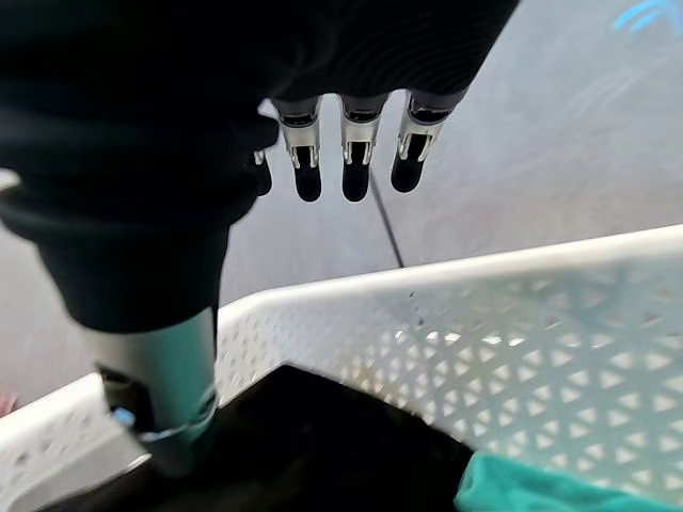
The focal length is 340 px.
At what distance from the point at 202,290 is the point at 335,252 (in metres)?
0.575

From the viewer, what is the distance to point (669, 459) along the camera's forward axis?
6.15 inches

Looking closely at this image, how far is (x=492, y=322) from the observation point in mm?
202

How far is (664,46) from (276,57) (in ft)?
1.397

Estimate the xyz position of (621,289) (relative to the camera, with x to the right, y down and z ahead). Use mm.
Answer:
(141, 9, 160)

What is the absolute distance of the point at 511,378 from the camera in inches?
7.91

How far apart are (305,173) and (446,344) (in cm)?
14.0

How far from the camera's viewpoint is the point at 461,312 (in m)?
0.211

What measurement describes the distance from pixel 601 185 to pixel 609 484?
30.9 centimetres

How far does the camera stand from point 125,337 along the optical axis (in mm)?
66

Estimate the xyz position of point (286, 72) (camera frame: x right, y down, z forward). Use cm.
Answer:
(-0.8, -4.0, 6.8)

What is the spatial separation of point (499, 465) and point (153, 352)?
0.167 metres

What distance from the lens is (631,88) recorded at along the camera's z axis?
321 millimetres

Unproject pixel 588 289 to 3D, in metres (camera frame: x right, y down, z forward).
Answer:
(0.132, 0.009, 0.169)

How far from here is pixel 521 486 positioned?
0.149m

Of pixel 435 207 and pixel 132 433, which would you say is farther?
pixel 435 207

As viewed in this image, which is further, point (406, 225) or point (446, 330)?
point (406, 225)

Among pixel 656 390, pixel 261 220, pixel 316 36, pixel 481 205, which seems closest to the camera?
pixel 316 36

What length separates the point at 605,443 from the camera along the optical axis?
0.578 feet

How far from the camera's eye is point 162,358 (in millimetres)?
71

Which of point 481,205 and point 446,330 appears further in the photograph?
point 481,205

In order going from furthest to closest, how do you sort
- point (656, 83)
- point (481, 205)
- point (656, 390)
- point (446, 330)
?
1. point (481, 205)
2. point (656, 83)
3. point (446, 330)
4. point (656, 390)

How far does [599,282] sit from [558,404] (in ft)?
0.240
